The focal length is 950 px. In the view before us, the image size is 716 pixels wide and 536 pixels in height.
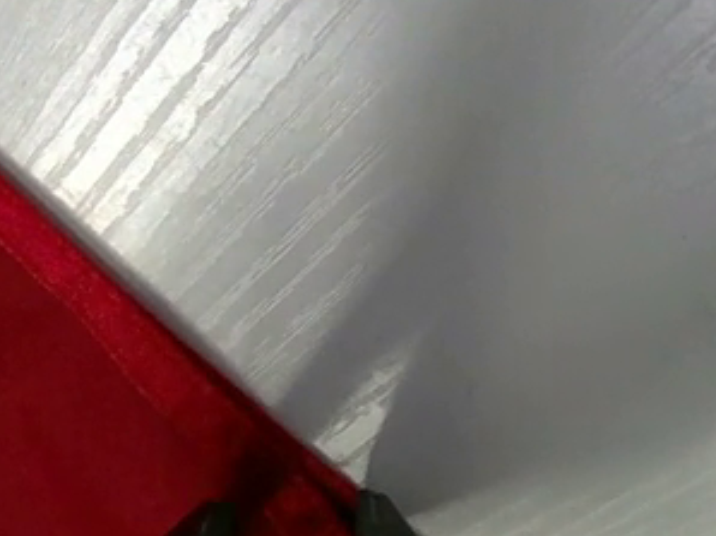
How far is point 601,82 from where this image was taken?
111mm

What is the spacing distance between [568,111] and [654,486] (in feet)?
0.19

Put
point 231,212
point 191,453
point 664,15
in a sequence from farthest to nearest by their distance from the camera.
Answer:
point 191,453 > point 231,212 > point 664,15

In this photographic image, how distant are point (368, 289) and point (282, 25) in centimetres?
3.6

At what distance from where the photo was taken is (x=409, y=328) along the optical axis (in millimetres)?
131

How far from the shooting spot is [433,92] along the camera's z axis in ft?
0.38

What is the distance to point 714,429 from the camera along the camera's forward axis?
0.425ft

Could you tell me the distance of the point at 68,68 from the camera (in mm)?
123

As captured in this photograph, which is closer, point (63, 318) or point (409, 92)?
point (409, 92)

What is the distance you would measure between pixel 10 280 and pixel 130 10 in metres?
0.05

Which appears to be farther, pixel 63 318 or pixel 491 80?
pixel 63 318

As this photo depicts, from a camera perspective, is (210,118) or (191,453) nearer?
(210,118)

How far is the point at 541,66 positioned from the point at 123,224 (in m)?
0.06

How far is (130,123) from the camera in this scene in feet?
0.41

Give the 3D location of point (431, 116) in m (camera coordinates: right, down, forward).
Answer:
(0.009, -0.018, 0.117)

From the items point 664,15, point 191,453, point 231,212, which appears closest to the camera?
point 664,15

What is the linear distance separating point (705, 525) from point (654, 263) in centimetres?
4.4

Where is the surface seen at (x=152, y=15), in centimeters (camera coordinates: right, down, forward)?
(-2.5, -3.0, 11.7)

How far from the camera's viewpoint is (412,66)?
11.4 cm

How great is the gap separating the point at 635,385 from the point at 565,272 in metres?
0.02

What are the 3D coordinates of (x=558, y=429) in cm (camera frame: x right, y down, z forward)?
(2.8, 2.3, 13.4)

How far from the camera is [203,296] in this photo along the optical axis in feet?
0.44

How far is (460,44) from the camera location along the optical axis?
0.11 m
